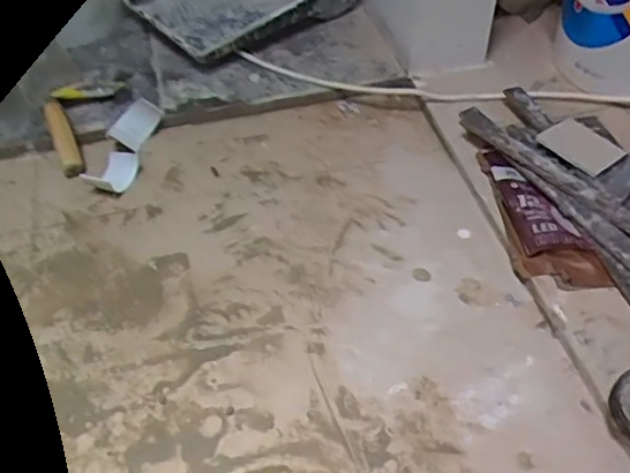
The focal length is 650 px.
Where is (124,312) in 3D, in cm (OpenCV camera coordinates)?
(-23.0, 9.1, 78.8)

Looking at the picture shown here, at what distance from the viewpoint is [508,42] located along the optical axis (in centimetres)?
107.0

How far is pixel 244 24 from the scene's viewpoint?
105.3 cm

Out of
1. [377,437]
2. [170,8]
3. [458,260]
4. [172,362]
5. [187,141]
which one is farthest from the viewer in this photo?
[170,8]

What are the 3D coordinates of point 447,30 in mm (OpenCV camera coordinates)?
(238, -371, 1180)

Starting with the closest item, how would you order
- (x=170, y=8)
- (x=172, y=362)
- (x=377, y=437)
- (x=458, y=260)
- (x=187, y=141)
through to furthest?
(x=377, y=437) < (x=172, y=362) < (x=458, y=260) < (x=187, y=141) < (x=170, y=8)

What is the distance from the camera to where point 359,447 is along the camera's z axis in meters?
0.665

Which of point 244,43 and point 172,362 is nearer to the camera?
point 172,362

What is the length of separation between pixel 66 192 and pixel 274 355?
401mm

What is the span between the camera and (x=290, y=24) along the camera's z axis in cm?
106.9

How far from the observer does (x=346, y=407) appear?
2.284 ft

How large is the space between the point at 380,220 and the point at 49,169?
18.79 inches

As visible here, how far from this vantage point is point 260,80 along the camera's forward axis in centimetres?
101.7

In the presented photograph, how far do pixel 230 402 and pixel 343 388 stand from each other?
123 mm

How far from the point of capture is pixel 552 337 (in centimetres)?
73.7

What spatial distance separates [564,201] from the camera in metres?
0.818

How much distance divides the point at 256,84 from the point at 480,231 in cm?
41.6

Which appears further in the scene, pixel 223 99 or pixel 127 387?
pixel 223 99

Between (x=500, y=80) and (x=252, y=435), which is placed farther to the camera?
(x=500, y=80)

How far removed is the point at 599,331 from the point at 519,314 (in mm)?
86

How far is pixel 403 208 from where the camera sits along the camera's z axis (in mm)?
877

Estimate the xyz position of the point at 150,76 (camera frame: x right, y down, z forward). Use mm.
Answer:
(-259, -252, 1031)

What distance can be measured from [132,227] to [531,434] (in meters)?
0.548
